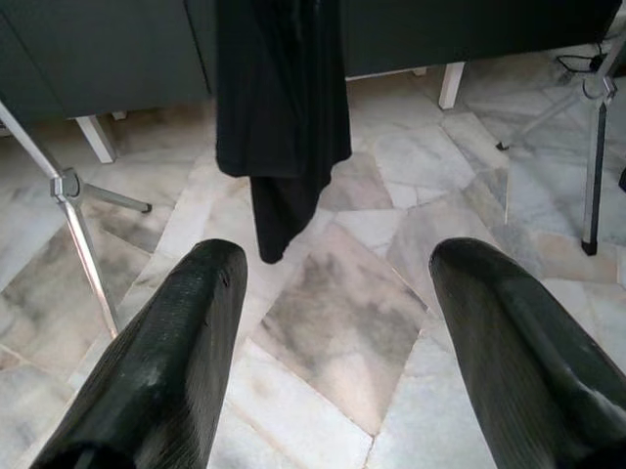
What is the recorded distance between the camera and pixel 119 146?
1294 mm

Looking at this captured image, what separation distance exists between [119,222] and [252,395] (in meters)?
0.620

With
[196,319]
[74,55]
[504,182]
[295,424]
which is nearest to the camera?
[196,319]

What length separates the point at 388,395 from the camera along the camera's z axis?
0.755 meters

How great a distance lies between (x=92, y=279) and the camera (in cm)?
77.0

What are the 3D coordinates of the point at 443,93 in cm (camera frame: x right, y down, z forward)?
(41.2, -46.3, 129.7)

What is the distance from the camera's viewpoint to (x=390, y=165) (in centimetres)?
116.8

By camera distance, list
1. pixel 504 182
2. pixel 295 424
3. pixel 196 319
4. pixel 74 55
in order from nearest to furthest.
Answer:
1. pixel 196 319
2. pixel 295 424
3. pixel 74 55
4. pixel 504 182

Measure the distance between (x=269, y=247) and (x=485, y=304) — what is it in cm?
72.8

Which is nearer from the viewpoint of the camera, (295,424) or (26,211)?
(295,424)

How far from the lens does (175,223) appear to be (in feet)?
3.489

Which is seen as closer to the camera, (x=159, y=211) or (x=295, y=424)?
(x=295, y=424)

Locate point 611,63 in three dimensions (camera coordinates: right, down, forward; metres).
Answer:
(0.594, -0.346, 0.801)

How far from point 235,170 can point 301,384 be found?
17.56 inches

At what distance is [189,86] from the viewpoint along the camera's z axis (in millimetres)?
1016

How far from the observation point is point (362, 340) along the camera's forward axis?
2.712 feet

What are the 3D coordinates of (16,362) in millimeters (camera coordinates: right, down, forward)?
(-635, 270, 835)

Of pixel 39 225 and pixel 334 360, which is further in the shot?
pixel 39 225

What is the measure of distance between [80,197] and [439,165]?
912mm

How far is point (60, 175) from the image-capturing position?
725 millimetres

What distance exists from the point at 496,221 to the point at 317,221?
1.492 ft

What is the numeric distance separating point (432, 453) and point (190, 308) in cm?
75.5

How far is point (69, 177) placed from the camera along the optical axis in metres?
0.747
